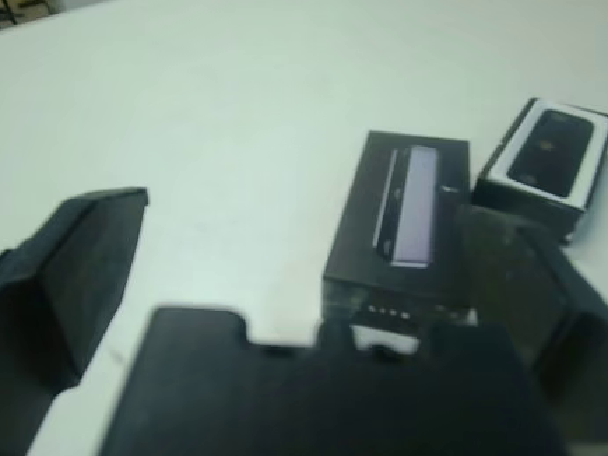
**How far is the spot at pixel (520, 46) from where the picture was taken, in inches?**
About 15.5 in

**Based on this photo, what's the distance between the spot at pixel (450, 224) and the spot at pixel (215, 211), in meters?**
About 0.117 m

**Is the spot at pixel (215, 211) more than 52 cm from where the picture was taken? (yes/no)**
No

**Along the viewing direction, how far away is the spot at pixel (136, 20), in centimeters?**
About 48.2 cm

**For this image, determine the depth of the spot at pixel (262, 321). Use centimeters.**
About 16.6 cm

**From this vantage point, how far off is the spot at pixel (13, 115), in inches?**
About 12.2 in

